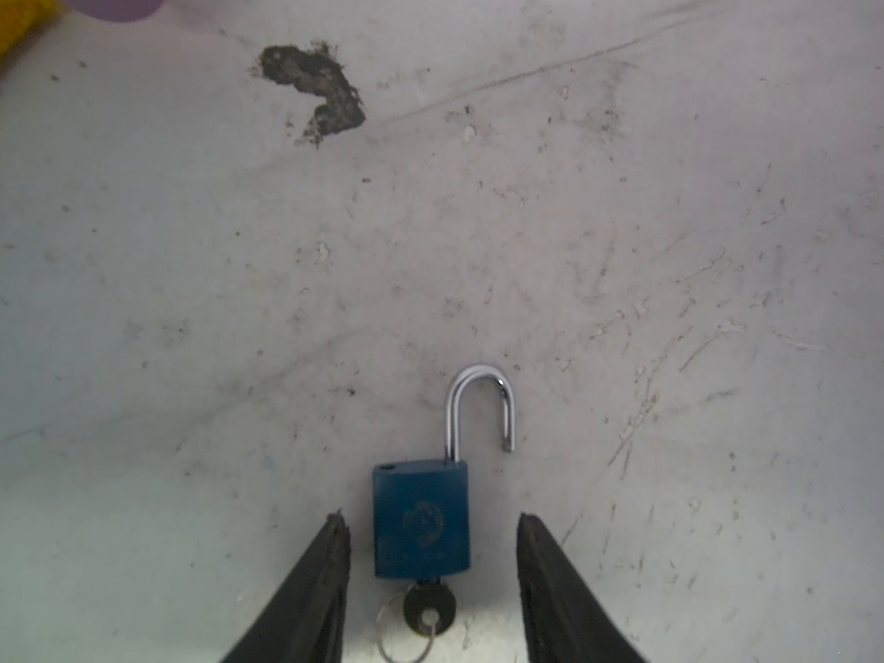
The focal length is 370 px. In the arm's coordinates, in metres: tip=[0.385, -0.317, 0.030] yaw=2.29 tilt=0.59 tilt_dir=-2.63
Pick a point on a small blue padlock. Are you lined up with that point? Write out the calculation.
Small blue padlock: pixel (420, 489)
Going straight down, the gripper lands at: (435, 542)
Gap right in the picture ≈ -0.004 m
Gap up in the picture ≈ 0.013 m
Picture right, in the arm's axes = (cos(yaw), sin(yaw)) = (cos(2.29), sin(2.29)) = (-0.659, 0.752)
Picture up, in the arm's axes = (-sin(yaw), cos(yaw)) = (-0.752, -0.659)
Move = gap right × picture right + gap up × picture up = -0.004 × (-0.659, 0.752) + 0.013 × (-0.752, -0.659) = (-0.007, -0.012) m
New position = tip + move = (0.385, -0.317) + (-0.007, -0.012) = (0.378, -0.329) m
Length of the move = √((-0.007)² + (-0.012)²) = 0.014 m
Lined up (within 0.02 m)? 0.014 < 0.02, so yes
